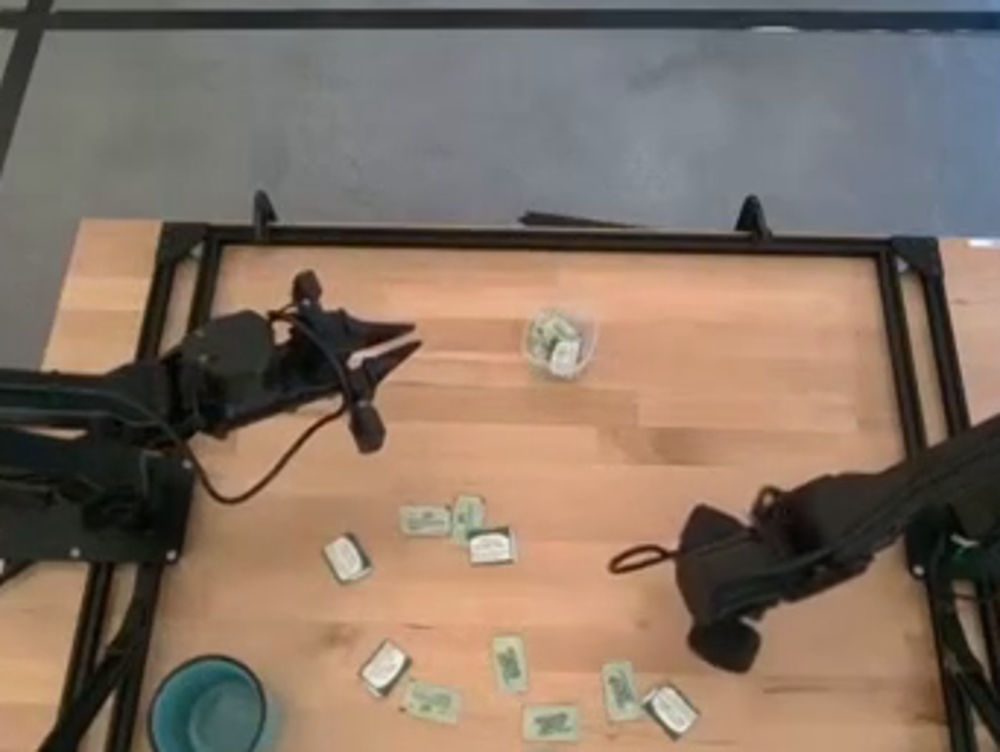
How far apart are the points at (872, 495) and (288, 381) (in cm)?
51.1
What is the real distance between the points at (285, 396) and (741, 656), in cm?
48.2
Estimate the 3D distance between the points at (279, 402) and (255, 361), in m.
0.091
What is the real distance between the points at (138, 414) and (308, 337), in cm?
15.7
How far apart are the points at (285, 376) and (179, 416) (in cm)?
9.8
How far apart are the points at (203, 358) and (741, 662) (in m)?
0.545
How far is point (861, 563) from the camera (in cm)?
72.2
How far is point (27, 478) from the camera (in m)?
0.862
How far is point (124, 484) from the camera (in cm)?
90.8
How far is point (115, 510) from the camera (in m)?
0.925
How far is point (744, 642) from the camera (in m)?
0.860
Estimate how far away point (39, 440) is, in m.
0.866
